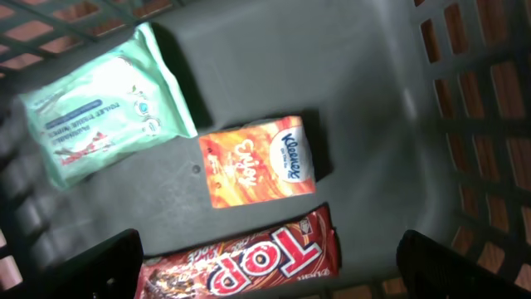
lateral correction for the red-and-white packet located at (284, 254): right
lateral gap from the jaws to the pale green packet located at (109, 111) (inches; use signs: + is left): +4.4
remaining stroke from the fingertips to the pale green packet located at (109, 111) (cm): 11.3
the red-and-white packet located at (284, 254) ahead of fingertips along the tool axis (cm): 7.3
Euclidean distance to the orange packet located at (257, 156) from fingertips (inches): 3.5
